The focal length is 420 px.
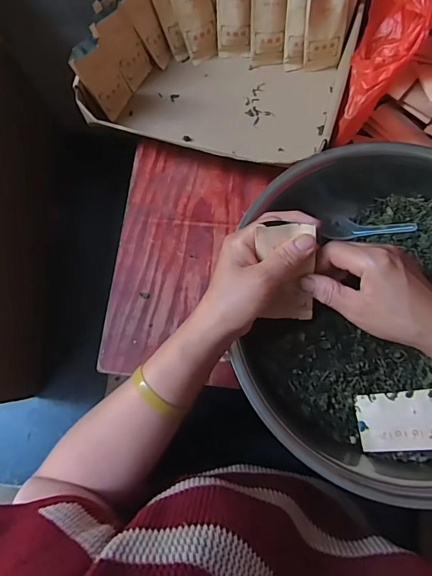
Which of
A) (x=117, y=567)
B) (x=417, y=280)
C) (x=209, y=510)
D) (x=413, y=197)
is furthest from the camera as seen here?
(x=413, y=197)

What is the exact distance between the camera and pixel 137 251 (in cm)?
52.7

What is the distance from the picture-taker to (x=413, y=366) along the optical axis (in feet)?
1.457

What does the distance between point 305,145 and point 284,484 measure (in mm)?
390

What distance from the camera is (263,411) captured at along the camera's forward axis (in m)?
0.402

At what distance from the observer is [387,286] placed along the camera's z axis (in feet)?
1.105

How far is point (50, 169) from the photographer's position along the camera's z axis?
102.8cm

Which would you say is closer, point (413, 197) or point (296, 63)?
point (413, 197)

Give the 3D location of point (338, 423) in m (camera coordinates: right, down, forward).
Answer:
(0.123, 0.131, 0.450)

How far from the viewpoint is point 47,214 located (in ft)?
3.409

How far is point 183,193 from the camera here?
1.774 ft

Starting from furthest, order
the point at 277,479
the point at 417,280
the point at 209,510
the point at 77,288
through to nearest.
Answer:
the point at 77,288 → the point at 277,479 → the point at 417,280 → the point at 209,510

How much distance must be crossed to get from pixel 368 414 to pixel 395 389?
0.121 feet

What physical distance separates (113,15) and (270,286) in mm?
400

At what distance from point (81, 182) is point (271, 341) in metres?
0.837

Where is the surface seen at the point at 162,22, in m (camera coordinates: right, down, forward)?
(-0.073, -0.364, 0.526)

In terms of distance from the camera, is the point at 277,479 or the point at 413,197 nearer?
the point at 277,479

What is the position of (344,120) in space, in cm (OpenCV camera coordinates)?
(14.5, -19.1, 45.0)

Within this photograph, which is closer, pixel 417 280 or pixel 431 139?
pixel 417 280

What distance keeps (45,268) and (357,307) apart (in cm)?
87.7

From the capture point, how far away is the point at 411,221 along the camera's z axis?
0.475 m

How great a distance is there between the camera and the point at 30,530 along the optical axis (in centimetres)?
31.5

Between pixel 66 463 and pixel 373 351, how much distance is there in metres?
0.309
